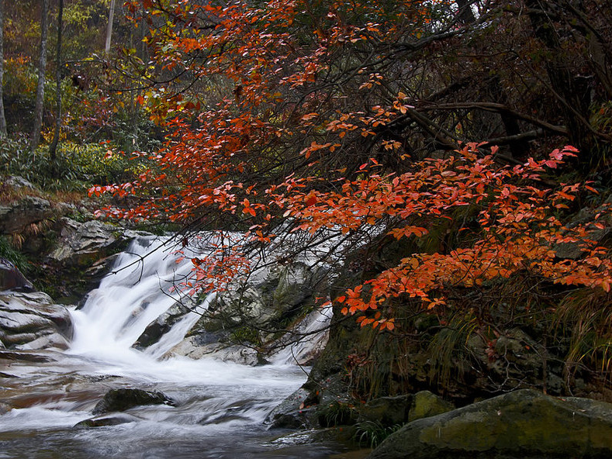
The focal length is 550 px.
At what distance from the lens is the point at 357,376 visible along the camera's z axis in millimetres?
5315

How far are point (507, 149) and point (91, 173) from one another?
1397 cm

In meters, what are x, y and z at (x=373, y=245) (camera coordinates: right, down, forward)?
(0.65, 0.15, 5.36)

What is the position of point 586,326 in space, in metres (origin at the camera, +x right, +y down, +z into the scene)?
(2.04, 0.70, 4.06)

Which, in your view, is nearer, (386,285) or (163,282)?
(386,285)

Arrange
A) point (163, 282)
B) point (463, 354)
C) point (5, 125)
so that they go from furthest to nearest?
point (5, 125) → point (163, 282) → point (463, 354)

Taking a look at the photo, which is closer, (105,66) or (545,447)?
(545,447)

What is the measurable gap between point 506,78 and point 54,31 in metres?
23.1

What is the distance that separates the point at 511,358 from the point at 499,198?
1.38 metres

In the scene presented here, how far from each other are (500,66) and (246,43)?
2581mm

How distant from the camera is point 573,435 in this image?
3.37 meters

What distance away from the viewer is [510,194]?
3.87 m

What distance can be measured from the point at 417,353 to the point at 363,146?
2.11 m

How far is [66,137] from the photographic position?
19.2 meters

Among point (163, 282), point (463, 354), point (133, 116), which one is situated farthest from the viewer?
point (133, 116)

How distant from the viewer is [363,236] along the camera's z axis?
6074 millimetres

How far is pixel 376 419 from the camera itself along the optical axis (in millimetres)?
4801

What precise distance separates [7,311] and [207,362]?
4.21 m

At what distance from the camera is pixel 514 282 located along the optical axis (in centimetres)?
461

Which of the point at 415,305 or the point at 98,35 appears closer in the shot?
the point at 415,305

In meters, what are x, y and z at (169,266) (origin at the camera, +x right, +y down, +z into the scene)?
(-3.21, 0.87, 13.00)

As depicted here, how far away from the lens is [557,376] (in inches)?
167

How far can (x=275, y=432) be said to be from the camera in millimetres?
5536
